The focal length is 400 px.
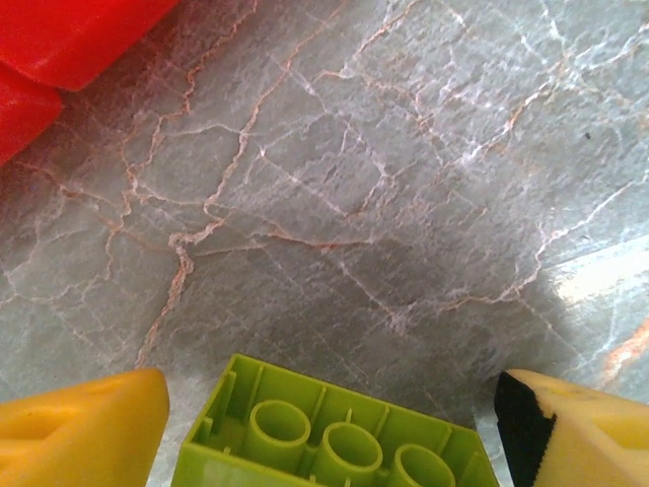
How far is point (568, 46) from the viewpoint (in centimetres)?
7.6

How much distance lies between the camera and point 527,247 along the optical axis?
0.086m

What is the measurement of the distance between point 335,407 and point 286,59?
2.92 inches

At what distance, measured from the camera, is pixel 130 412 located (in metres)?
0.084

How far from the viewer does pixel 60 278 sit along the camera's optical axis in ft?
0.322

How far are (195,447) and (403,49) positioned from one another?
0.084 meters

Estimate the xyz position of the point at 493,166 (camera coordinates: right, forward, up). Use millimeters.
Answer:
(36, 83, 16)

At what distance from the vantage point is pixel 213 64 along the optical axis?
82 millimetres

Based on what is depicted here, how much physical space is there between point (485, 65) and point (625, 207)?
42mm

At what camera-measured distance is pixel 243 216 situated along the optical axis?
3.54 inches

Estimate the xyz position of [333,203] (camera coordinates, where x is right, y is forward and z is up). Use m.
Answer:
(0.003, 0.087, 0.009)

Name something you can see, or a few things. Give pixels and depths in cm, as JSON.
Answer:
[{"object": "lime brick", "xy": [303, 442], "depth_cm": 7.5}]

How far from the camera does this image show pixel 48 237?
0.314 ft

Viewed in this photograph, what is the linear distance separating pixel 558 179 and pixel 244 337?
0.257 ft

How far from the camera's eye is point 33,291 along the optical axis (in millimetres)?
100
